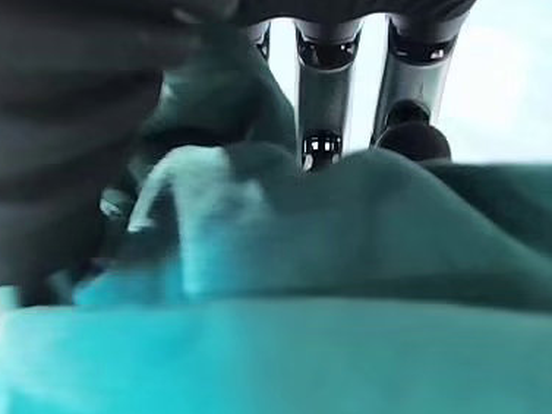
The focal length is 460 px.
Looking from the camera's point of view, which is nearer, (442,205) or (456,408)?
(456,408)

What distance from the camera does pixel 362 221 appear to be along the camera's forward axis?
0.282 feet

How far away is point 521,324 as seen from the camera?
71mm

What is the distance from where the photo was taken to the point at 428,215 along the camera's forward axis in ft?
0.279

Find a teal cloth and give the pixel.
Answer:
(422, 395)

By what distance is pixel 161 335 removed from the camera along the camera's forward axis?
0.227ft

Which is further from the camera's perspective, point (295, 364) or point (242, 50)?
point (242, 50)

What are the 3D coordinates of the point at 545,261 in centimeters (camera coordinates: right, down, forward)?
(4.5, 0.9, 7.7)

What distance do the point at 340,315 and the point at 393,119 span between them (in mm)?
73

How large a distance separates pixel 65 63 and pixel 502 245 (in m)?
0.071

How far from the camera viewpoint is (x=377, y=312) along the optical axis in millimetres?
74

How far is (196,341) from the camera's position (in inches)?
2.64

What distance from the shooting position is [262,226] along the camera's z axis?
8.2cm

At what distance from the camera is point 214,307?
71 mm

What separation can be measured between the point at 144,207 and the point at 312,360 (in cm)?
4.4

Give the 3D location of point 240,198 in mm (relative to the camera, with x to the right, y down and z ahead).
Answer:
(-7, -2, 87)

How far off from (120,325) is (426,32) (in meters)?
0.083
